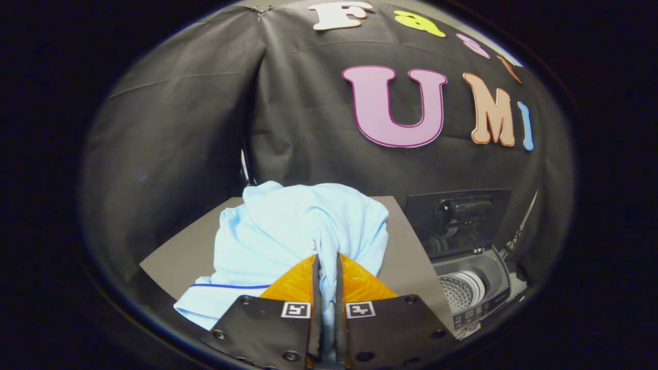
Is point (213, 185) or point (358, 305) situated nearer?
point (358, 305)

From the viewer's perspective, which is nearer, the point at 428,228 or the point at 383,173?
the point at 428,228

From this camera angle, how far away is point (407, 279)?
12.6cm

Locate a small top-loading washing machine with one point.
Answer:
(470, 290)

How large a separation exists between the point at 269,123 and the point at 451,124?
567 millimetres

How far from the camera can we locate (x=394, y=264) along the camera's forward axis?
0.149m

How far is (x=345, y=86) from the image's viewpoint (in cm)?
40.9

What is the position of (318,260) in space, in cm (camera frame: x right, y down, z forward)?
(-1.3, 6.6, 12.8)

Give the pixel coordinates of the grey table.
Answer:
(175, 257)

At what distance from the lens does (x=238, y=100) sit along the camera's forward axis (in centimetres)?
33.6

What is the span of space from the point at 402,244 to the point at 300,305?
0.153 meters

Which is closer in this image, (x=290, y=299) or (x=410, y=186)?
(x=290, y=299)

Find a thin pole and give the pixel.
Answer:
(244, 166)

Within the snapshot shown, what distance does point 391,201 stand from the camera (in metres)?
0.314

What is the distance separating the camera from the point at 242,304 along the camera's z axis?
55 mm

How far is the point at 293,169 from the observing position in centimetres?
52.0

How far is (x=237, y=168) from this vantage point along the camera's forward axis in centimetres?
42.6

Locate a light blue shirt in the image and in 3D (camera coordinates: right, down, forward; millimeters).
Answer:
(288, 225), at (-49, 42, 174)

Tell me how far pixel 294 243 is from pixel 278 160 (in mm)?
402

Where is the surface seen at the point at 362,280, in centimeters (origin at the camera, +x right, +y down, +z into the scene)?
(1.9, 6.7, 9.5)

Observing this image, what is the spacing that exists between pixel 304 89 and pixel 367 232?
0.497 metres
